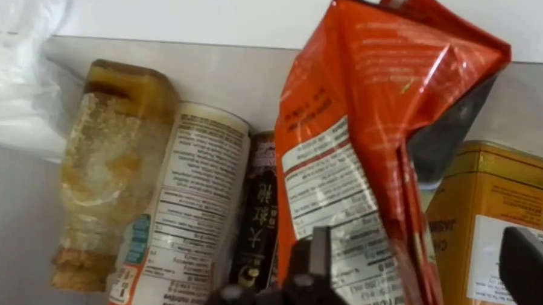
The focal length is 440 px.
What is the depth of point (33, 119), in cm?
24.2
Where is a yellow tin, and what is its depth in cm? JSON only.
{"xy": [451, 251], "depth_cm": 23.4}
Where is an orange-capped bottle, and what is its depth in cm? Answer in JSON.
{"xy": [189, 210], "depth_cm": 27.0}
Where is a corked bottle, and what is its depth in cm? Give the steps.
Pixel: (111, 167)
Opposite edges: (74, 290), (139, 67)
Apparent size = sqrt((139 - 74)^2 + (290 - 67)^2) = 232 px
True size ≈ 12.1 cm
Depth = focal length * true size / apparent size = 440 * 12.1 / 232 = 22.9 cm
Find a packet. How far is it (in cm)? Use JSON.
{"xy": [333, 161], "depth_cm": 16.3}
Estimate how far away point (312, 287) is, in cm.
12.0
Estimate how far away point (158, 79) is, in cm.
24.5
